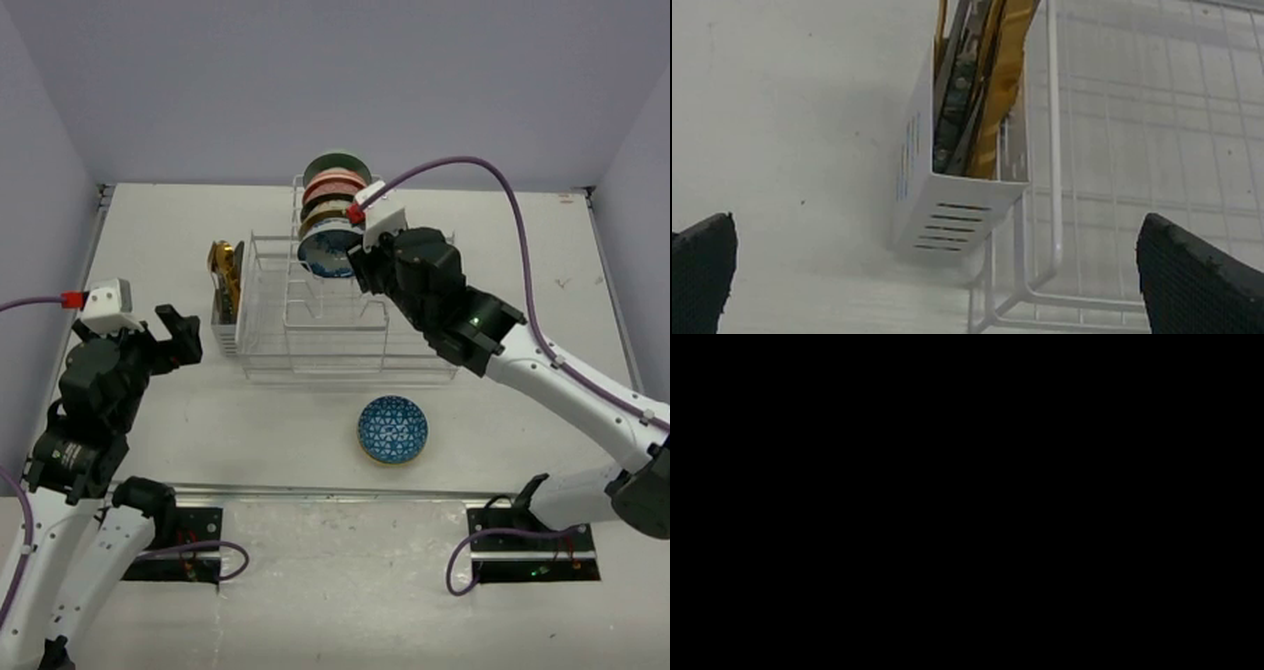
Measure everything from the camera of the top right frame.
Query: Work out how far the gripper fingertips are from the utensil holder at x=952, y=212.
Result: 7.9 in.
